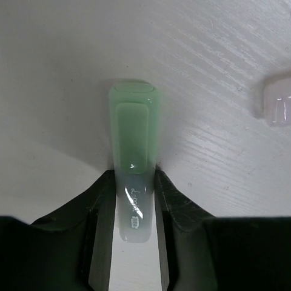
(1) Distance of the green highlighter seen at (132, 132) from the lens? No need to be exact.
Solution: 11 cm
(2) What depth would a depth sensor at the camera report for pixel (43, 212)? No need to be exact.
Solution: 17 cm
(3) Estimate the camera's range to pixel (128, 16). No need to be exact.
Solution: 10 cm
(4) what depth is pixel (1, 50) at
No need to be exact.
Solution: 11 cm
